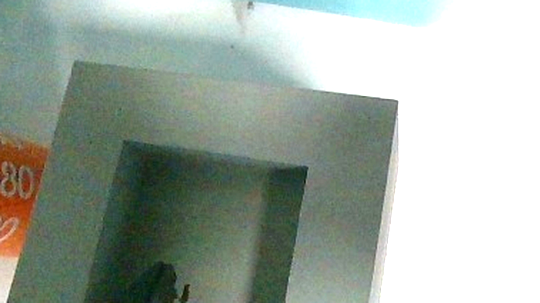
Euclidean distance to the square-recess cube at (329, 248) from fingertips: 4.1 centimetres
